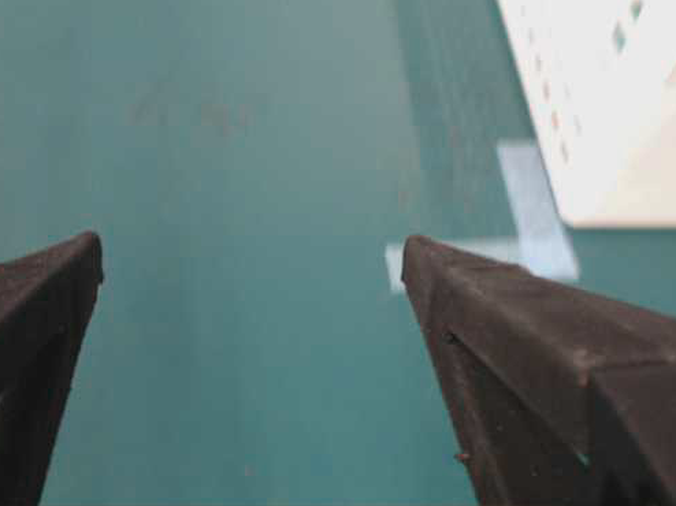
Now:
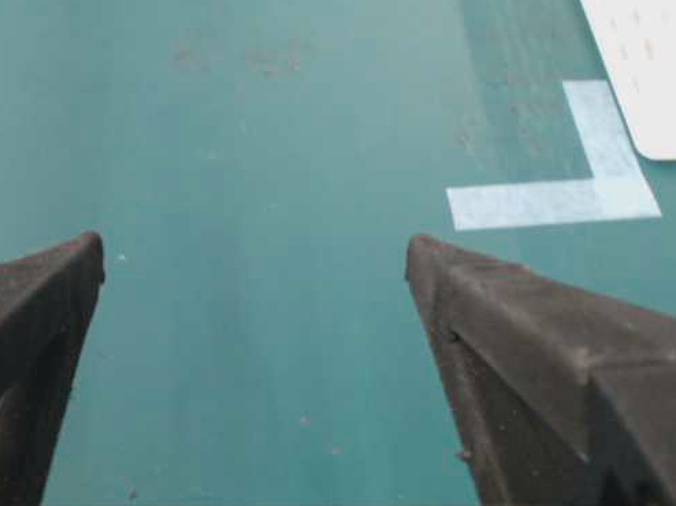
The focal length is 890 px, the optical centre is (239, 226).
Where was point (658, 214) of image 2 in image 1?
[577, 276]
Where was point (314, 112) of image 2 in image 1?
[266, 168]
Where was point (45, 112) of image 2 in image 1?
[11, 160]
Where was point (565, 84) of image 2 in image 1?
[499, 147]
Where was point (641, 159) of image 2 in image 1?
[563, 226]
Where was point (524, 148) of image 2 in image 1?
[458, 209]
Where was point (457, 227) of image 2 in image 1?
[394, 285]
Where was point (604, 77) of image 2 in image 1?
[534, 141]
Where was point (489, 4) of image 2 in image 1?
[433, 65]
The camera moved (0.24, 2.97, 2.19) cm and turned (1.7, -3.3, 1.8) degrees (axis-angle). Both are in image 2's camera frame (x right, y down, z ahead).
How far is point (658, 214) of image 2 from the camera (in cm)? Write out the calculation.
Match in image 1: (577, 276)
Lens distortion: small
Corrected for the turn = (577, 276) rotated by (-1.7, 3.3, -1.8) degrees = (640, 292)
Shift in y = 292 − 214 = 78 px
Pixels from centre = 292 − 226 = 66 px
Depth = (focal length × move down − pixels from centre × move ahead) / shift = (890 × 2.97 − 66 × 2.19) / 78 = (2643.3 − 144.54) / 78 = 2498.76 / 78 = 32.0 cm
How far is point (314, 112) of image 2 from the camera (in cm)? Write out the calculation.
Match in image 1: (266, 168)
Lens distortion: small
Corrected for the turn = (266, 168) rotated by (-1.7, 3.3, -1.8) degrees = (316, 193)
Shift in y = 193 − 112 = 81 px
Pixels from centre = 193 − 226 = -33 px
Depth = (focal length × move down − pixels from centre × move ahead) / shift = (890 × 2.97 − (-33) × 2.19) / 81 = (2643.3 − (-72.27)) / 81 = 2715.57 / 81 = 33.5 cm
